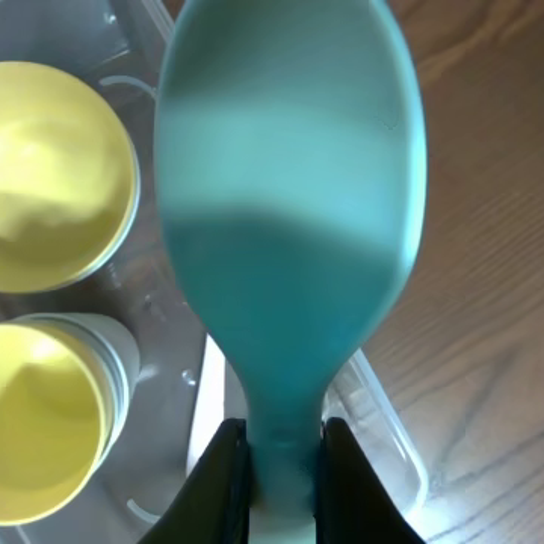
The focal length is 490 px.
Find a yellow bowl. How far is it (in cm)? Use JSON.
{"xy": [15, 165], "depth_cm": 28.3}
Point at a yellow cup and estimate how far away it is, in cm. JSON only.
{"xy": [8, 410], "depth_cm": 23.5}
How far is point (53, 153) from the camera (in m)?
0.29
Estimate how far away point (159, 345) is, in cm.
31.6
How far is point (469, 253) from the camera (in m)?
0.34
